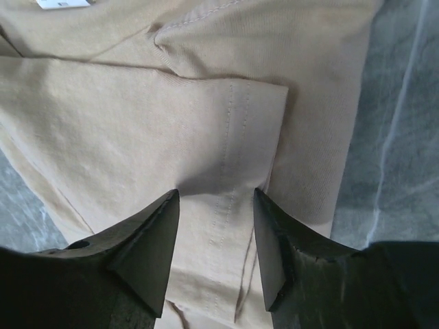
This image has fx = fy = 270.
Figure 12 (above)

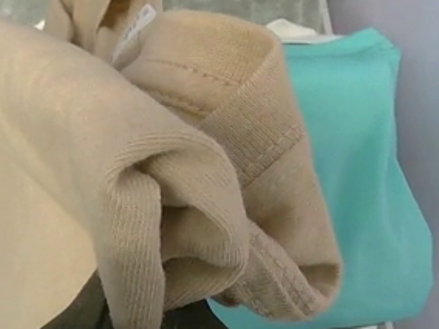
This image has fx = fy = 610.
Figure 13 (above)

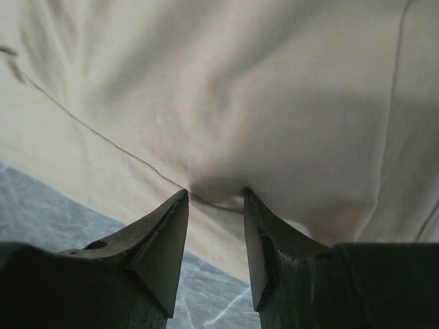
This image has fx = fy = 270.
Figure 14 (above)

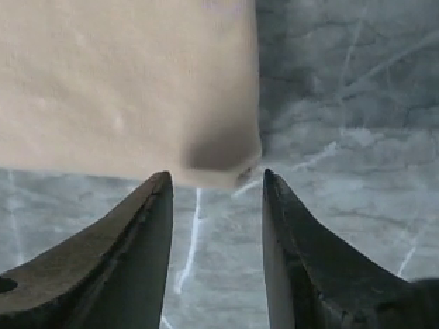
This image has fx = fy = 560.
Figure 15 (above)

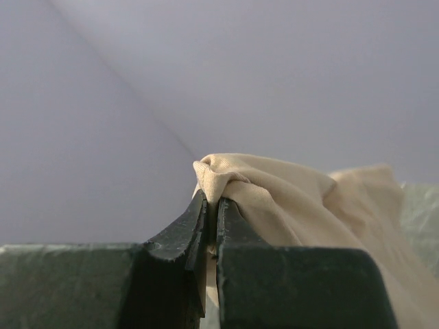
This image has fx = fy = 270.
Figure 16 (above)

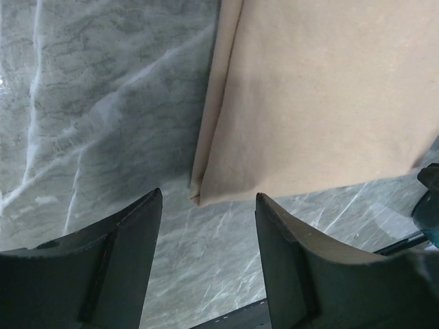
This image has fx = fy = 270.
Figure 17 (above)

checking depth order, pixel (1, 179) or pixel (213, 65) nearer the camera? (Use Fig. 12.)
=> Pixel (213, 65).
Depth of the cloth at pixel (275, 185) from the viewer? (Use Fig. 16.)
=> About 15.1 centimeters.
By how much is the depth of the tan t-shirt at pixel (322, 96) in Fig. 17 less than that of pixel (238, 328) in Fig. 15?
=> 9.5 centimeters.
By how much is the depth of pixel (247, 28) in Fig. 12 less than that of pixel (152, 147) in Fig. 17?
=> 3.2 centimeters.
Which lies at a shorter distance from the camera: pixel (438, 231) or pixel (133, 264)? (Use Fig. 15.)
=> Pixel (133, 264).
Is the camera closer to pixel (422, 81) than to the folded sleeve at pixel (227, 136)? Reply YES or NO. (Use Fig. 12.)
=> YES.
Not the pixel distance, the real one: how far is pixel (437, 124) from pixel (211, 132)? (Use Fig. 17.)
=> About 22.6 centimeters.
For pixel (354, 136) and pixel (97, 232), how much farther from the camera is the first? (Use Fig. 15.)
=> About 5.9 centimeters.
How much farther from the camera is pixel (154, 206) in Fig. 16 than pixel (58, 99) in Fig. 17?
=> 80.8 centimeters.
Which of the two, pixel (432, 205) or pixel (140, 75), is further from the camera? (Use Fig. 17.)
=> Pixel (432, 205).
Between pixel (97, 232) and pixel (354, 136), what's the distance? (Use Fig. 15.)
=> About 8.8 centimeters.
